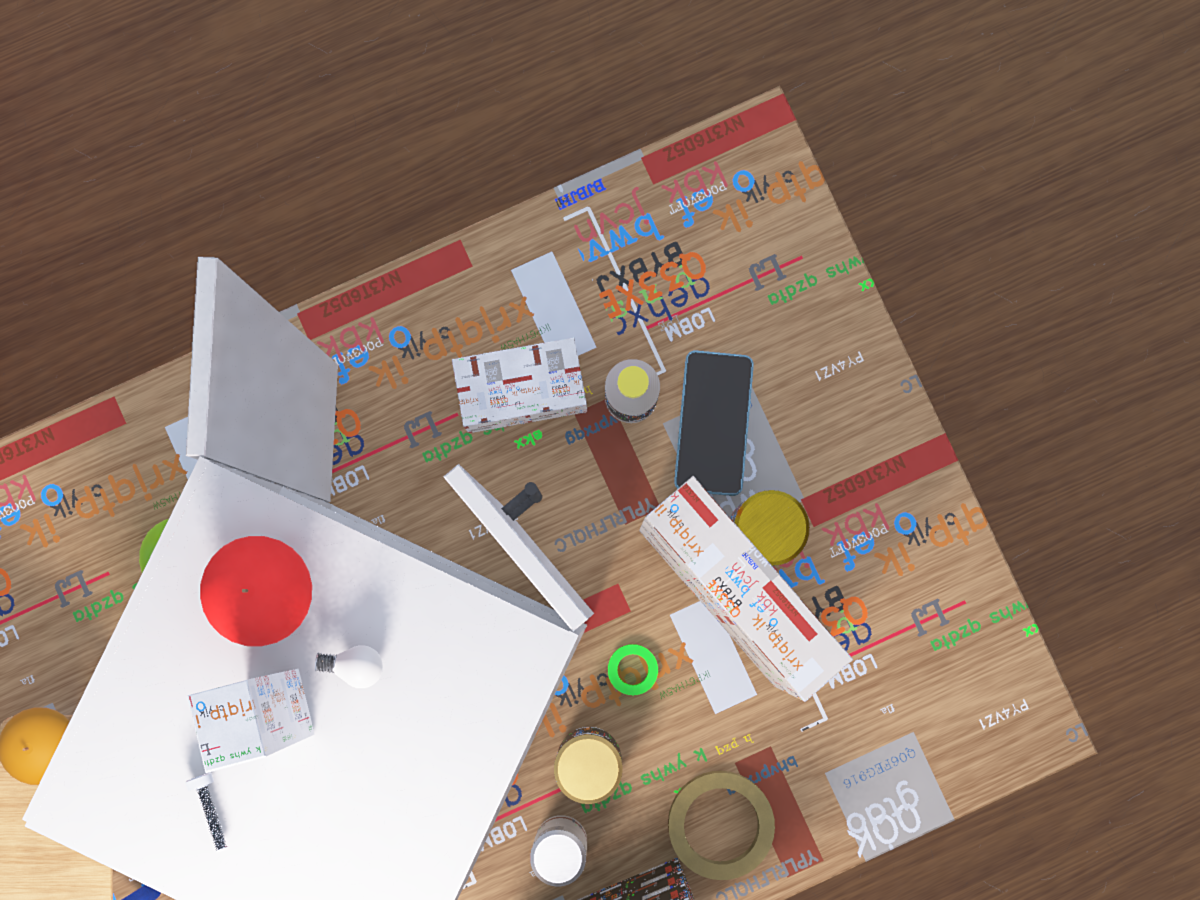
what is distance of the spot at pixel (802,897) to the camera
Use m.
Estimated at 2.68 m.
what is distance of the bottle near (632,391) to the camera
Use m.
Estimated at 1.82 m.
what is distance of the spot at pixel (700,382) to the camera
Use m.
Estimated at 1.96 m.
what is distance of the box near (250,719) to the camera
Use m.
Estimated at 1.14 m.
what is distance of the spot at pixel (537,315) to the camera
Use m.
Estimated at 1.97 m.
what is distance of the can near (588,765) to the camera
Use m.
Estimated at 1.81 m.
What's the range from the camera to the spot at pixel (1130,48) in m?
Roughly 2.77 m from the viewpoint.
